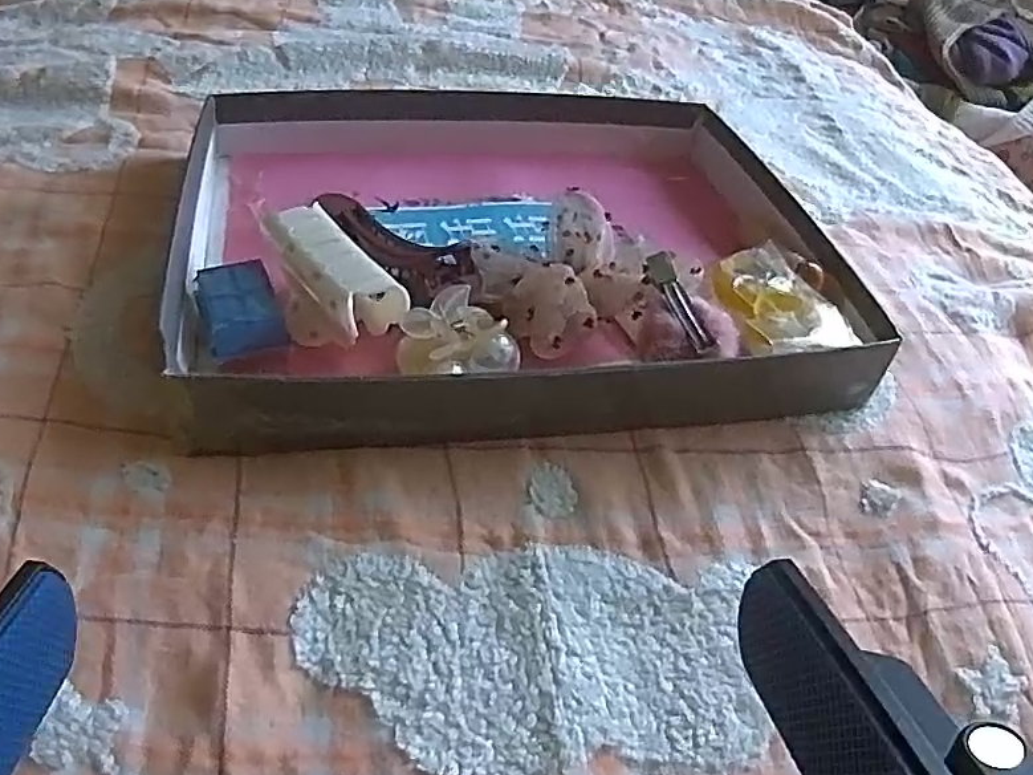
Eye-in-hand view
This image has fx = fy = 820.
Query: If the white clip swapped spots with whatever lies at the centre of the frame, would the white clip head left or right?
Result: right
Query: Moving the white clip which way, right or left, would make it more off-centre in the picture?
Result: left
